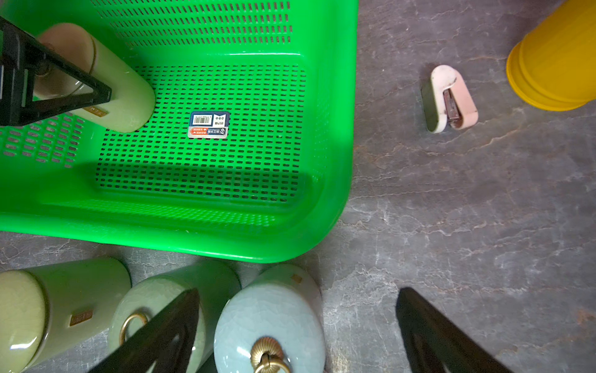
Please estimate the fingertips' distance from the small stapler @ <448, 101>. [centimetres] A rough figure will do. 25 cm away.
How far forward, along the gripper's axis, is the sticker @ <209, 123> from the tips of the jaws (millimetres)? About 217 mm, forward only.
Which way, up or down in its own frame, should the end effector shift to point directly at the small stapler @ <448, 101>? Shift up.
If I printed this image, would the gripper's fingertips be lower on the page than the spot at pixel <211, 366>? No.
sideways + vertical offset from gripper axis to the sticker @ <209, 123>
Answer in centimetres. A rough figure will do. You'd move 11 cm left and 3 cm up.
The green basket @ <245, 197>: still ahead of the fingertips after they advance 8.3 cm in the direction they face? Yes.
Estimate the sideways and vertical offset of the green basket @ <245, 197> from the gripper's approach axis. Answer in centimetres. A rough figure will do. It's 6 cm left and 4 cm down.
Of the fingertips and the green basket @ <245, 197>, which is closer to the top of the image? The green basket @ <245, 197> is nearer the top of the image than the fingertips.
